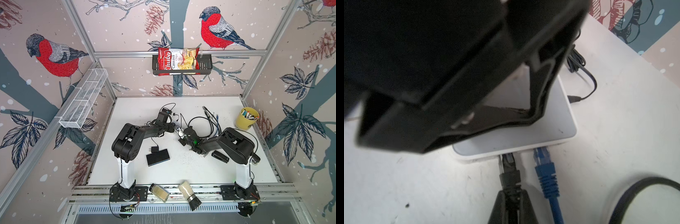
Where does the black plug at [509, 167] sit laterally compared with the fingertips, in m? 0.001 metres left
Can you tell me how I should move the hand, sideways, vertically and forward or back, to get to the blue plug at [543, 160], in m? 0.025 metres right, 0.011 metres up and 0.020 metres forward
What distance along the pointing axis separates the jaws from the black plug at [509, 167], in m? 0.011 metres
